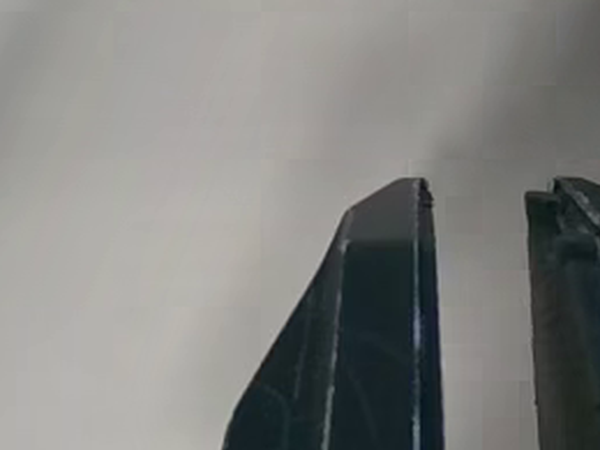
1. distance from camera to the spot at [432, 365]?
Roughly 0.07 m.
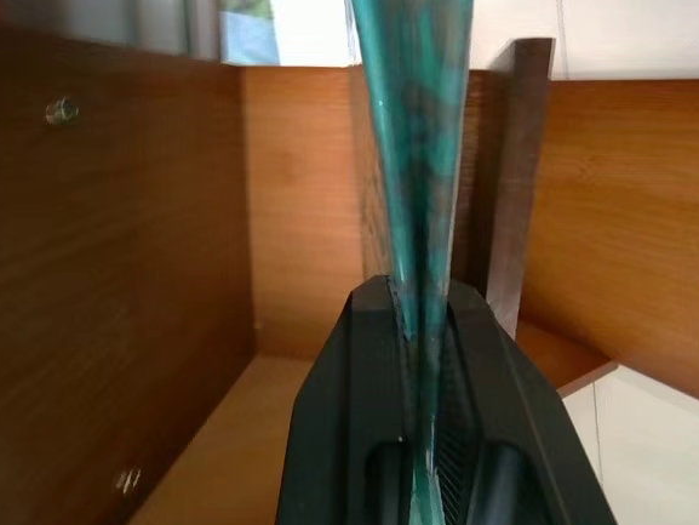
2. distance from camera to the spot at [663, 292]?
Roughly 0.23 m.
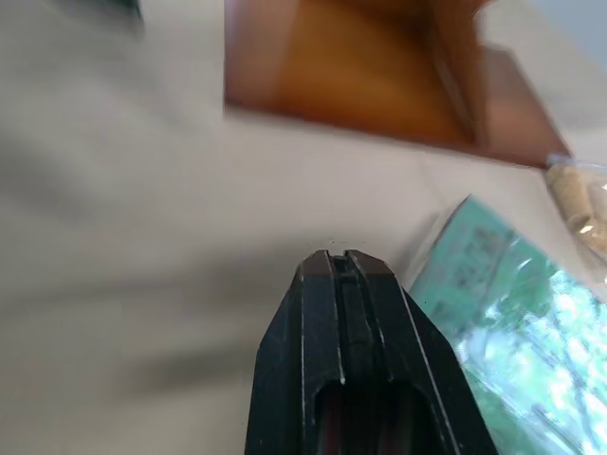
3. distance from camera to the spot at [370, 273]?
Roughly 0.08 m.
